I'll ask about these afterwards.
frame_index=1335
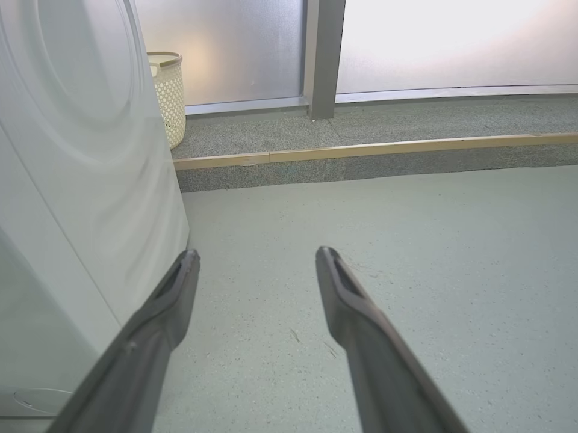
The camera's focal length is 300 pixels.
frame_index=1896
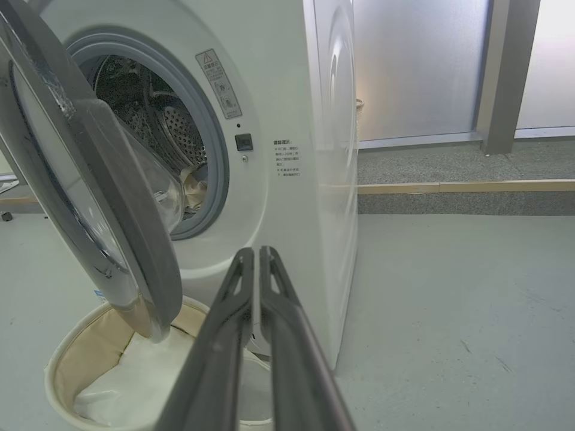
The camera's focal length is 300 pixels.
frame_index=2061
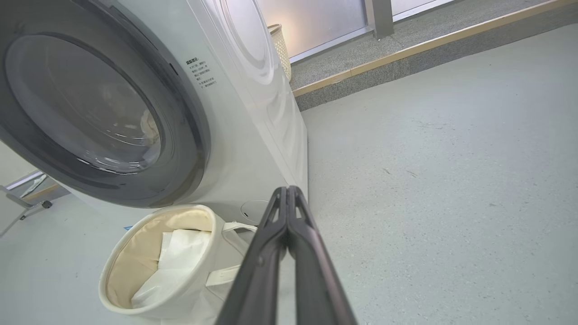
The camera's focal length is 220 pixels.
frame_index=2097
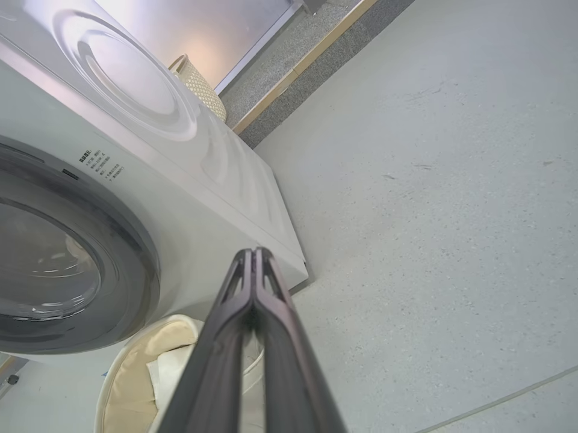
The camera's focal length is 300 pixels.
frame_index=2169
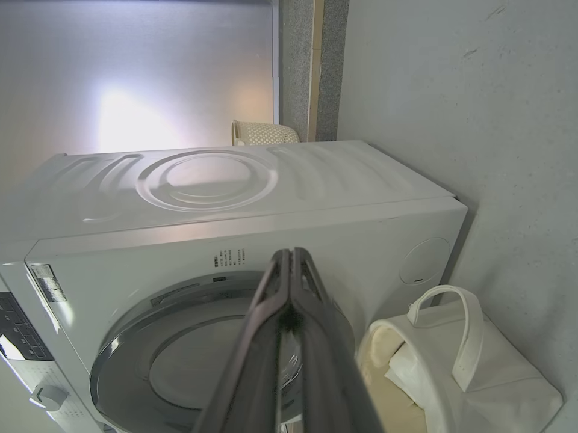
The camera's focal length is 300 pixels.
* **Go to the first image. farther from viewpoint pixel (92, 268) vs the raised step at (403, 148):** the raised step at (403, 148)
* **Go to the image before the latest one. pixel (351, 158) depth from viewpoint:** 0.816 m
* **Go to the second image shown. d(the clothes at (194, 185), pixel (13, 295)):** 1.020 m
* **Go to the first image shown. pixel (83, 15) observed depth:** 0.301 m
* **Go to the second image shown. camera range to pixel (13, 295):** 0.990 m
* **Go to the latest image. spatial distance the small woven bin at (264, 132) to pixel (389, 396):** 0.932 m
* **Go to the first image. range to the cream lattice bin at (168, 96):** 0.828 m
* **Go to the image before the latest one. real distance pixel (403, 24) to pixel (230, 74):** 0.699 m
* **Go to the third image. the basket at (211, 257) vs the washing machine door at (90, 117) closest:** the basket
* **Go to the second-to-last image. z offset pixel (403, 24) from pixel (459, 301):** 0.509 m
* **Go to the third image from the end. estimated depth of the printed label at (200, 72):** 0.376 m
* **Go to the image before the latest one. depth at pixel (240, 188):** 0.633 m
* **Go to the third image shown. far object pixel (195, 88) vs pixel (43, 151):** pixel (43, 151)
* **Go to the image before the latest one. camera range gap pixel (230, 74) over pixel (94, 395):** 0.316 m
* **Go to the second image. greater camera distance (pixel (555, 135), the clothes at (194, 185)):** pixel (555, 135)
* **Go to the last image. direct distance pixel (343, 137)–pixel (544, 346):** 0.851 m
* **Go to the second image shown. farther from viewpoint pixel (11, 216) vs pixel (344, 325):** pixel (11, 216)
